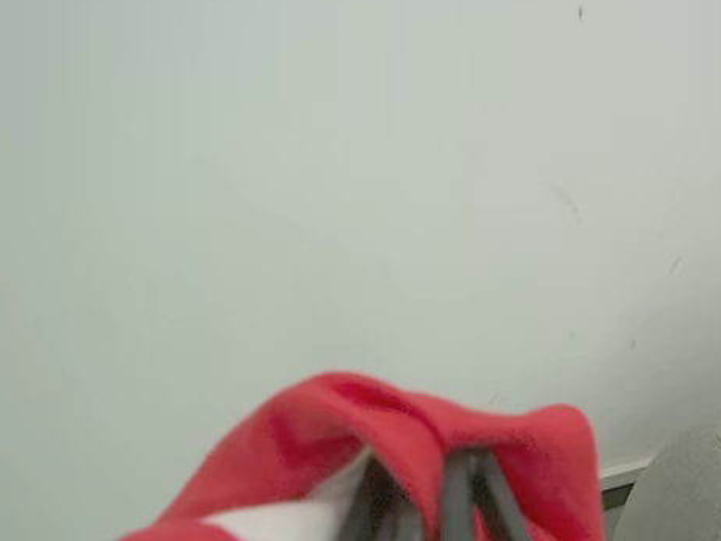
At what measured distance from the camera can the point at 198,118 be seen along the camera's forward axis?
58.8 cm

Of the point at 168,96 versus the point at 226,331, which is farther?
the point at 226,331

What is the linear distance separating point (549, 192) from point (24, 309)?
1.517 ft

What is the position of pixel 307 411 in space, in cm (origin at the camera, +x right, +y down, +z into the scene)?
(-0.7, 1.9, 10.0)

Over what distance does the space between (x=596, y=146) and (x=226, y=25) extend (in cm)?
35.4

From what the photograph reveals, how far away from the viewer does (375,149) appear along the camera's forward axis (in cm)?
64.9

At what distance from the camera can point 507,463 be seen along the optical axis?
0.106 metres

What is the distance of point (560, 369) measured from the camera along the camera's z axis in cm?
82.9

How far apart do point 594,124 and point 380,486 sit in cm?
67.7

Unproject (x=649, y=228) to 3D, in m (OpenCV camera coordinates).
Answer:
(0.301, -0.044, 0.793)

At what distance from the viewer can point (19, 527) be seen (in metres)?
0.660

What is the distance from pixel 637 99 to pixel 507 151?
14.0 centimetres

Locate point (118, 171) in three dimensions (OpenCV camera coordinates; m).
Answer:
(-0.173, -0.069, 0.581)

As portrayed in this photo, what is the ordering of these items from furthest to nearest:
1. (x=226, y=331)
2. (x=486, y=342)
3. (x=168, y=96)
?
(x=486, y=342)
(x=226, y=331)
(x=168, y=96)

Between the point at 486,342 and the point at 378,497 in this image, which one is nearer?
the point at 378,497

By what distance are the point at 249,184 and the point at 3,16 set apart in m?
0.193

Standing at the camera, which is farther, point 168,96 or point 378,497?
point 168,96

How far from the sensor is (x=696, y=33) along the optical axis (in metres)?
0.719

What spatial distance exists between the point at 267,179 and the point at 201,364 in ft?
0.554

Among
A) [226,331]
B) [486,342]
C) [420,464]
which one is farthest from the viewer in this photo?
[486,342]

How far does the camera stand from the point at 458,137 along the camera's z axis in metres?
0.672

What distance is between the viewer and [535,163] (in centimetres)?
71.0

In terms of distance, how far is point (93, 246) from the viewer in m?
0.595
